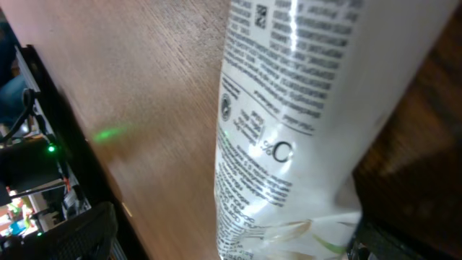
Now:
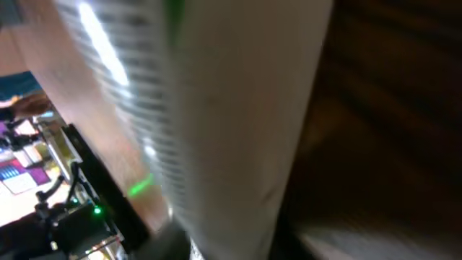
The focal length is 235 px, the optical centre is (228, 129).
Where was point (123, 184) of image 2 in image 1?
[92, 126]
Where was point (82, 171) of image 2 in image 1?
[39, 103]
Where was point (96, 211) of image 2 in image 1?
[50, 148]
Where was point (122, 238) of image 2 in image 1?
[75, 183]
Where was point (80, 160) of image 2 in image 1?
[37, 90]
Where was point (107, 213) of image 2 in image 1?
[63, 153]
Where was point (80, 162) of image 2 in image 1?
[37, 92]
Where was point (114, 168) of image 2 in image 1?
[84, 108]
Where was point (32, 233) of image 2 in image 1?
out of view
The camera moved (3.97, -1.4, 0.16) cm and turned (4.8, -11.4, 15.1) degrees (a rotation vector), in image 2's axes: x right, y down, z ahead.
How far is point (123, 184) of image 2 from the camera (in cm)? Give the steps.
Match in image 1: (92, 126)
Lens distortion: small
With the camera's turn undone = (92, 126) rotated by (-4.8, 11.4, -15.1) degrees = (153, 172)
Disparity in x = 153 − 123 = 30 px
Pixels from centre = 153 − 228 = -75 px
Depth = (focal length × move right − pixels from centre × move ahead) ÷ disparity = (235 × 3.97 − (-75) × 0.16) ÷ 30 = (932.95 − (-12)) ÷ 30 = 944.95 ÷ 30 = 31.5 cm
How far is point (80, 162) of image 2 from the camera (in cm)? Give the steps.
Match in image 1: (37, 92)
Lens distortion: small
With the camera's turn undone = (37, 92) rotated by (-4.8, 11.4, -15.1) degrees = (104, 154)
Disparity in x = 104 − 80 = 24 px
Pixels from centre = 104 − 228 = -124 px
Depth = (focal length × move right − pixels from centre × move ahead) ÷ disparity = (235 × 3.97 − (-124) × 0.16) ÷ 24 = (932.95 − (-19.84)) ÷ 24 = 952.79 ÷ 24 = 39.7 cm
